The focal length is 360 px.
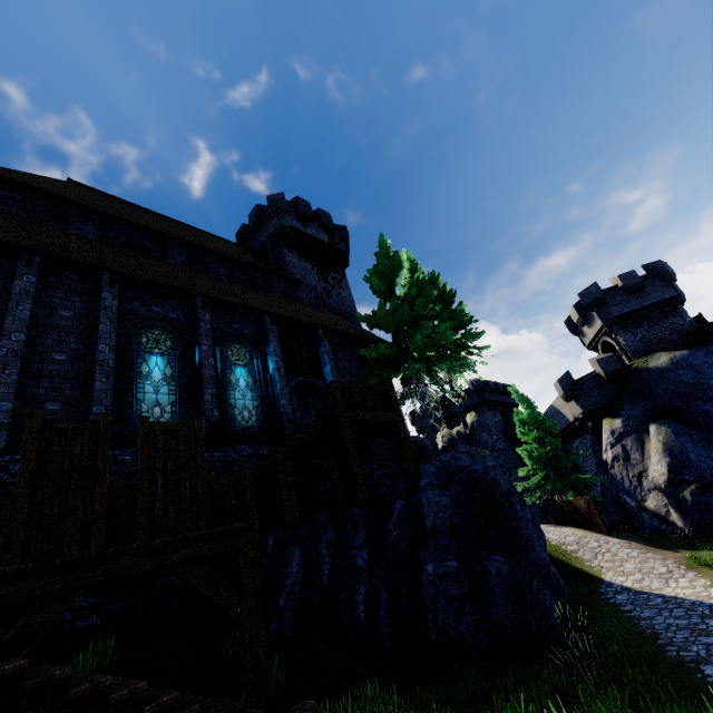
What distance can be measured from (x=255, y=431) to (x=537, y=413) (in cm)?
2259

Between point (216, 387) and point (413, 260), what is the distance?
57.5 feet

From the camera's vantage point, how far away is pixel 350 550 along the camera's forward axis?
11180 millimetres

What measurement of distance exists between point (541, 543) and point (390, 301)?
11289mm

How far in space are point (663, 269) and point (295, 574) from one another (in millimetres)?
34283

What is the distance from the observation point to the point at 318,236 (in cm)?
2805

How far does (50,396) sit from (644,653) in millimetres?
16644

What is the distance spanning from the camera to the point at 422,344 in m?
16.4

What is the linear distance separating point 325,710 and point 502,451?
37.5m

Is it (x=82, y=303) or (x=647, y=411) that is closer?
(x=82, y=303)

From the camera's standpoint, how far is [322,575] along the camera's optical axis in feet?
31.6

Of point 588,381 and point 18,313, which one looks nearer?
point 18,313

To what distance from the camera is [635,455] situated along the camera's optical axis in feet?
75.5

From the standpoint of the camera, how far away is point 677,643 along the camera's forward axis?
355 inches

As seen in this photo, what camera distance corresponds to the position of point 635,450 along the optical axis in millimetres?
23078

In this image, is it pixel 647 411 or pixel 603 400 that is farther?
pixel 603 400

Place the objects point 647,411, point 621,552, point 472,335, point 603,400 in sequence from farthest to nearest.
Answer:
point 603,400
point 647,411
point 472,335
point 621,552

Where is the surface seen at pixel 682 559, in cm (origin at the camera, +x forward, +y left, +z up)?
(1443, -1319, -823)

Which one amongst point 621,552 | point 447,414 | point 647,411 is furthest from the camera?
point 447,414

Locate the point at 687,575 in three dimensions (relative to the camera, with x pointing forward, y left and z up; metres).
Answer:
(13.07, -12.15, -8.03)

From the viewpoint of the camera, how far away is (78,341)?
10.5m

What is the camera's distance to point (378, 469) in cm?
1541

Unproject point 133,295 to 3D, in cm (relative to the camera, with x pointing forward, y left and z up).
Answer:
(1239, 776, 211)
